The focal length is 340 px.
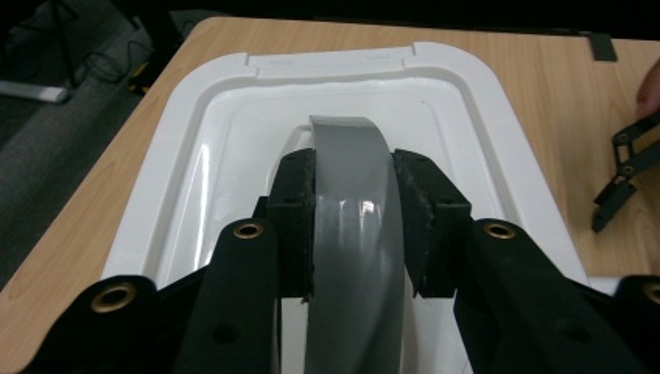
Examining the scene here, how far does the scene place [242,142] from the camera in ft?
1.065

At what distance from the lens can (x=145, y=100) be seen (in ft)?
1.254

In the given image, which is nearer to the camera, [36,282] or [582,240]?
[582,240]

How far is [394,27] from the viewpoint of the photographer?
1.343ft

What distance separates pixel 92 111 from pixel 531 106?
1.622m

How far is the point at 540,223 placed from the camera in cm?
24.4

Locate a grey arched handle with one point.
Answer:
(351, 156)

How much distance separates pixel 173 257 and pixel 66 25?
215.6cm

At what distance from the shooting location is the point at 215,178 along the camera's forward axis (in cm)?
30.6

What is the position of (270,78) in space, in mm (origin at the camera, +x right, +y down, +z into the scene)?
(-63, -113, 351)

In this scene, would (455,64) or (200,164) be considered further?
(455,64)

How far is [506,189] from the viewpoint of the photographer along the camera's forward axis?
26.3cm

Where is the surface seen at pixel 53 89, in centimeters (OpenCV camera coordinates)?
(-120.7, -42.6, 146.2)

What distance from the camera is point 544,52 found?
1.194 ft

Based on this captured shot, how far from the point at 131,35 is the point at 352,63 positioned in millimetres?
1775

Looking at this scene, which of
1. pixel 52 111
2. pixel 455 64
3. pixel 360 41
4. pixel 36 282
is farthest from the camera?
pixel 52 111

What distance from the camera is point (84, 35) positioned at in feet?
5.585

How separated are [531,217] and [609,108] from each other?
16.7 centimetres
